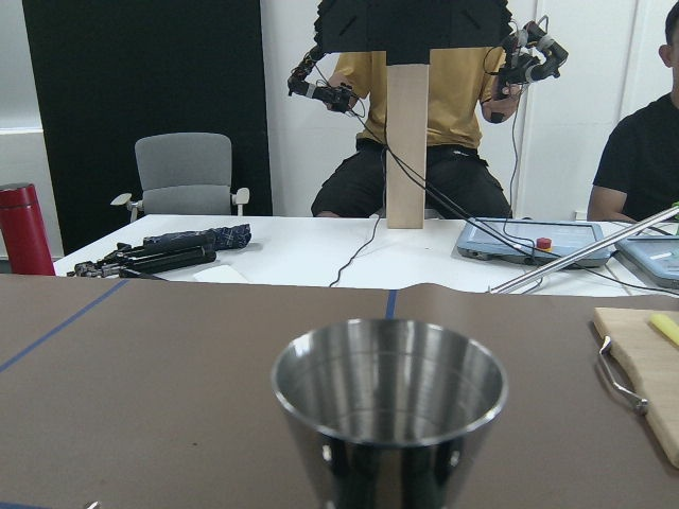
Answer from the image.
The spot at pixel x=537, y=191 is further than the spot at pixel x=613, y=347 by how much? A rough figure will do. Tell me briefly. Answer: 1949 millimeters more distance.
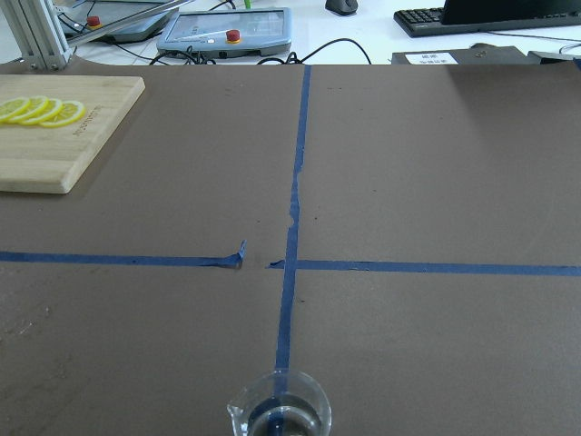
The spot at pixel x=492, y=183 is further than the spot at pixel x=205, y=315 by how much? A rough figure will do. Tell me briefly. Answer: 107 millimeters more distance.
